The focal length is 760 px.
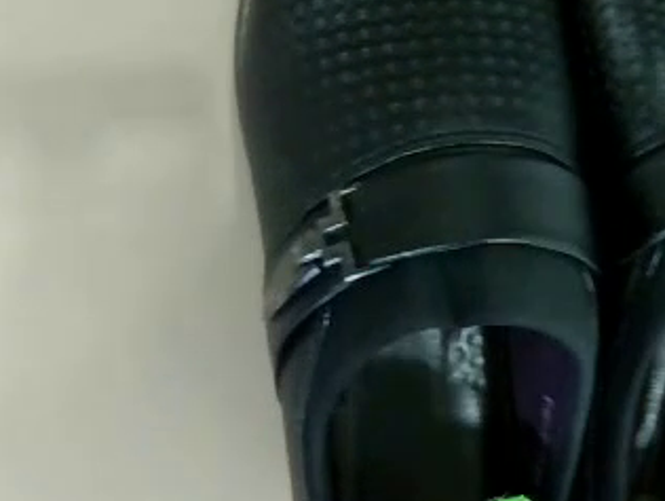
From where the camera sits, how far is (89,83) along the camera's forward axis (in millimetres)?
224

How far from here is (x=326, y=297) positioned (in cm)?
17.2

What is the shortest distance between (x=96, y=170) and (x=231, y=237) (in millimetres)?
48

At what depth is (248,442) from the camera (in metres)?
0.258

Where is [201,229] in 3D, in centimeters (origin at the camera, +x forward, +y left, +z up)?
(24.0, 4.1, 0.7)

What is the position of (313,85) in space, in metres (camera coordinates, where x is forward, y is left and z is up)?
(0.192, 0.004, 0.042)

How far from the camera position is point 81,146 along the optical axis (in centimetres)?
22.7

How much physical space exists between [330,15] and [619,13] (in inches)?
3.26

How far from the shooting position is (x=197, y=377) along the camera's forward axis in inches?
9.82

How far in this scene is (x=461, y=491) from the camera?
0.210 m

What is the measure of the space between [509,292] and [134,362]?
0.454 ft

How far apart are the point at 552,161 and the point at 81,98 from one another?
14.0 centimetres

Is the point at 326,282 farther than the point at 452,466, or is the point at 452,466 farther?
the point at 452,466

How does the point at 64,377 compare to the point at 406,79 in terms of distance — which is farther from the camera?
the point at 64,377

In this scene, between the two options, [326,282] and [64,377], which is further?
[64,377]

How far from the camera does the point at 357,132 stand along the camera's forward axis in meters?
0.181

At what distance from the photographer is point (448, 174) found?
0.167 meters

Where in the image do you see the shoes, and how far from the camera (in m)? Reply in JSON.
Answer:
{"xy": [419, 208], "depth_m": 0.166}
